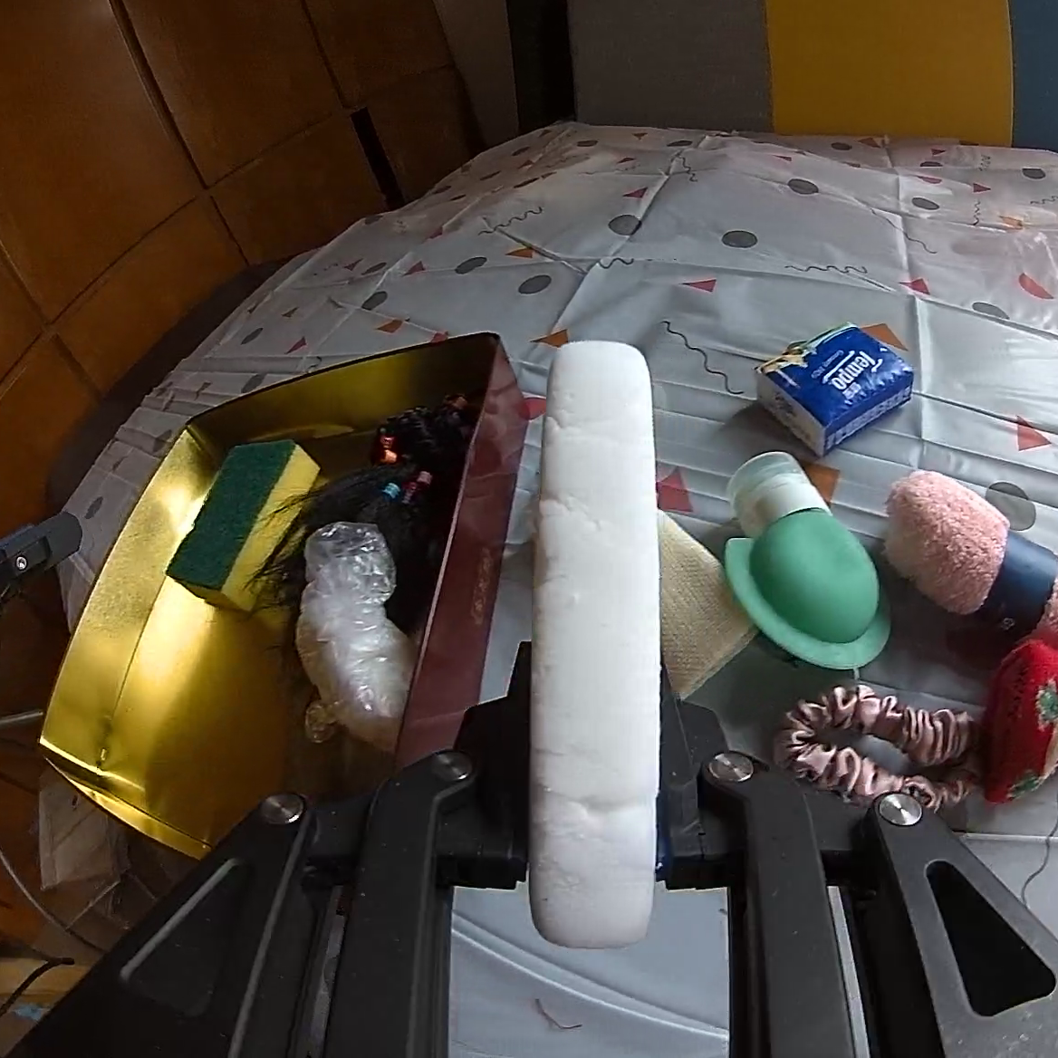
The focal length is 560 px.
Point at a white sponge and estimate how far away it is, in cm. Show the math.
Pixel: (597, 557)
Edge pixels: (534, 643), (659, 645)
Size in the image = sqrt((659 - 534)^2 + (645 - 643)^2) = 125 px
Real size: about 1.7 cm
Distance from the camera = focal length * real size / size in the image = 560 * 1.7 / 125 = 7.6 cm
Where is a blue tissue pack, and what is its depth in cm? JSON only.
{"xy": [828, 385], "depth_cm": 24.9}
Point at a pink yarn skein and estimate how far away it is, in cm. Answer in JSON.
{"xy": [944, 536], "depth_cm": 18.2}
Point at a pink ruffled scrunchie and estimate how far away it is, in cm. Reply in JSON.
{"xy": [929, 736], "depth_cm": 15.2}
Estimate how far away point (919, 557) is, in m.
0.188
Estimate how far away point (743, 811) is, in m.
0.067
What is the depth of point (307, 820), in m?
0.063
